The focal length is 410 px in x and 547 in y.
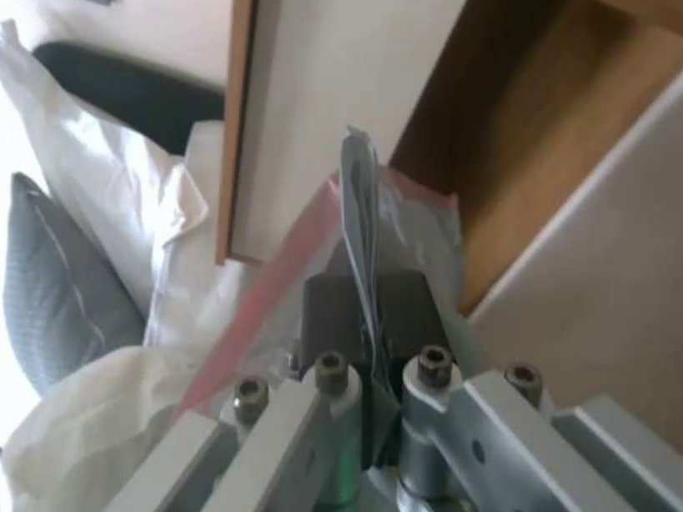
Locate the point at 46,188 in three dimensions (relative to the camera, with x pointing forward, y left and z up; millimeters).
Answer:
(677, 518, 88)

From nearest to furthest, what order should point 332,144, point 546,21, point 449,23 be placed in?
1. point 449,23
2. point 332,144
3. point 546,21

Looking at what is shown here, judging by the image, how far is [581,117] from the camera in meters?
0.472

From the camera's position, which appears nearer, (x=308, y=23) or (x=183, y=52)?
(x=308, y=23)

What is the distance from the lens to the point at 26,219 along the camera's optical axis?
62.0 cm

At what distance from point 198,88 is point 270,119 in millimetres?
450

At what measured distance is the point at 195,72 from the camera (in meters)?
0.744

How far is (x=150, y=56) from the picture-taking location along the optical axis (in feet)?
2.357

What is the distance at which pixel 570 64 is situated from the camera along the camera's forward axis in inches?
19.65

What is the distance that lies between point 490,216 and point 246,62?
1.365 feet

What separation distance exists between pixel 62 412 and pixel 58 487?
61 millimetres

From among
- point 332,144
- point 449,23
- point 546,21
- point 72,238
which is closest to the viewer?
point 449,23

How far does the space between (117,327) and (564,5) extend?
29.28 inches

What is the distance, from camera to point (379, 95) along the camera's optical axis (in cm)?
36.3

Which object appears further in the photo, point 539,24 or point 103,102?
point 103,102

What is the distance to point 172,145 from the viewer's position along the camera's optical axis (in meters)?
0.746

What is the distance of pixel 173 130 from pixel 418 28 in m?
0.571

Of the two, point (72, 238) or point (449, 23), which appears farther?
point (72, 238)

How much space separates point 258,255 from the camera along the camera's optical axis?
1.782ft

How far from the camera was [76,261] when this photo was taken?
64.9 cm

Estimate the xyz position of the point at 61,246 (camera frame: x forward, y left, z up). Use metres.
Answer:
(0.636, 0.461, 0.012)

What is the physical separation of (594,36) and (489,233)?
0.724ft

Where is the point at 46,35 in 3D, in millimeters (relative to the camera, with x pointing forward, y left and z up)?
(688, 527, 295)
